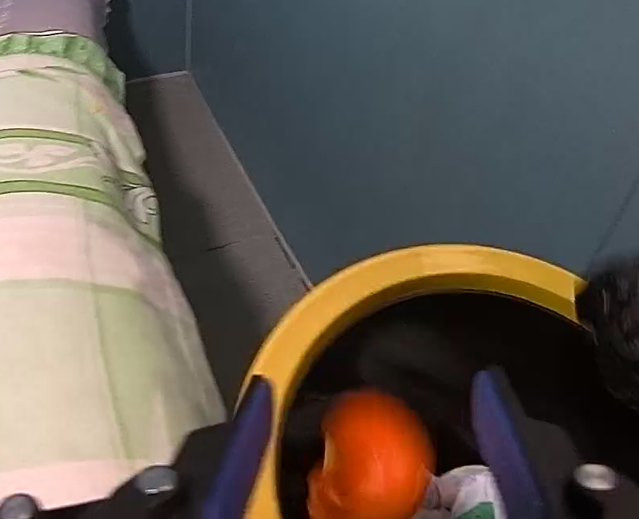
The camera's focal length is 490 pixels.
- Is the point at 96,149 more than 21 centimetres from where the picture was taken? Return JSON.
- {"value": true}
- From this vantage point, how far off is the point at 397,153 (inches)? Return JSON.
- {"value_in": 23.6}
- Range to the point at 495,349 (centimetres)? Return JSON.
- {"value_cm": 31.3}
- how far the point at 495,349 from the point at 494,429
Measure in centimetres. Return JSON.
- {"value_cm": 22.5}
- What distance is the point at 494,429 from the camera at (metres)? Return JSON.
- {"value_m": 0.103}
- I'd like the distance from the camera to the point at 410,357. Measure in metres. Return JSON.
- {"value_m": 0.305}
